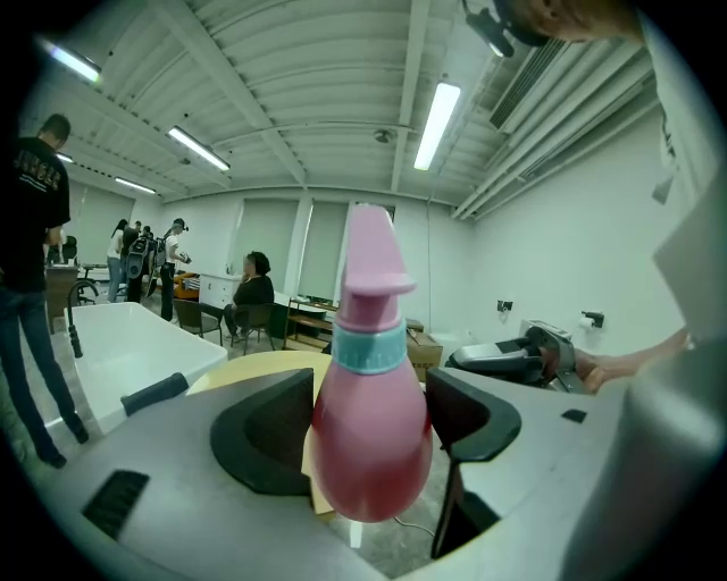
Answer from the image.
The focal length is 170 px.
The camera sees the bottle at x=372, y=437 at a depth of 0.06 m.
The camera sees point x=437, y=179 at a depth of 2.27 m.
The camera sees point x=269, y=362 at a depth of 0.52 m.
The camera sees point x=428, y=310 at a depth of 2.81 m.
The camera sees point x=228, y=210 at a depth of 2.87 m.
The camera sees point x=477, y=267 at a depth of 2.52 m.
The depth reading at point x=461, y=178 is 2.12 m.
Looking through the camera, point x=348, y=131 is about 1.61 m away.
